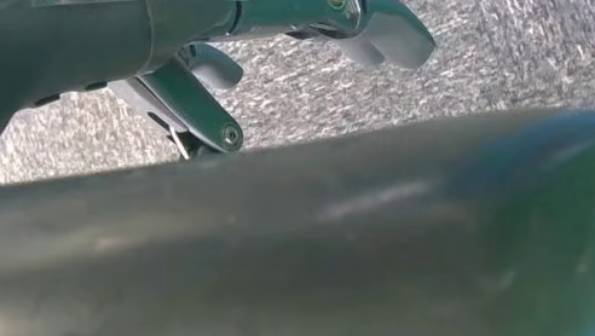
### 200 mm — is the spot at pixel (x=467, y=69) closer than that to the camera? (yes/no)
No

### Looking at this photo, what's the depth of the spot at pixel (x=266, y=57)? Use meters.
0.509 m

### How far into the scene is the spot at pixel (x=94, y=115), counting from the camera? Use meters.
0.631 m

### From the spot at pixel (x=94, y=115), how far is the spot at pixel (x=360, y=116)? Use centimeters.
33.5 cm

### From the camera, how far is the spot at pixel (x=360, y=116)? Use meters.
0.492 m

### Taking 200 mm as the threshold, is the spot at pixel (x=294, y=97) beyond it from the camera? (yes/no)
Yes

